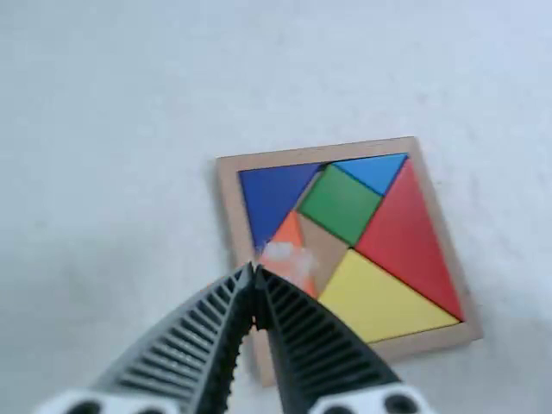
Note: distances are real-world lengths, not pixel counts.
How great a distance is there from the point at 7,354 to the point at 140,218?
8.6 cm

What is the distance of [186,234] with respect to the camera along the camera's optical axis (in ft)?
0.68

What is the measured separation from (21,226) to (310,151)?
15.6 centimetres

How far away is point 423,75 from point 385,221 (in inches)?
4.34

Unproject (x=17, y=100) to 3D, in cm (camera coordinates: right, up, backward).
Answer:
(-14.3, 5.9, -21.6)

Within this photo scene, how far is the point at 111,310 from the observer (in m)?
0.19

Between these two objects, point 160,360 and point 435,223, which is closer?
point 160,360

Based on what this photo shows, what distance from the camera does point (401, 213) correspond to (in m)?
0.22

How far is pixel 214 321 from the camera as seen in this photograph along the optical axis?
104mm

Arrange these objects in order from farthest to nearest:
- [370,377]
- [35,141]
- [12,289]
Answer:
[35,141]
[12,289]
[370,377]

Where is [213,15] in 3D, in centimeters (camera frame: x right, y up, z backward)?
(-4.0, 12.3, -25.0)

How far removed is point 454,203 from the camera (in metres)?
0.23

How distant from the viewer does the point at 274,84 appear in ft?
0.79

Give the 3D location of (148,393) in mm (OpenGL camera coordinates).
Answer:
(-26, -38, -80)

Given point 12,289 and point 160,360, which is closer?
point 160,360

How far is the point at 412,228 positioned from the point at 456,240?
0.03m

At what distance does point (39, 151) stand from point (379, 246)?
0.621 ft

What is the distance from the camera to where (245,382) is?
190mm

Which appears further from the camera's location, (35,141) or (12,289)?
(35,141)

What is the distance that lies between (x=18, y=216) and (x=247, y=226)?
0.12m

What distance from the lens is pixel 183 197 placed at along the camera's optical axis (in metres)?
0.21

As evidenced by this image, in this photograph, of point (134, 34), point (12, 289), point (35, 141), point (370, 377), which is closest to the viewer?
point (370, 377)

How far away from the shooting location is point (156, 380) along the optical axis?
8.3cm
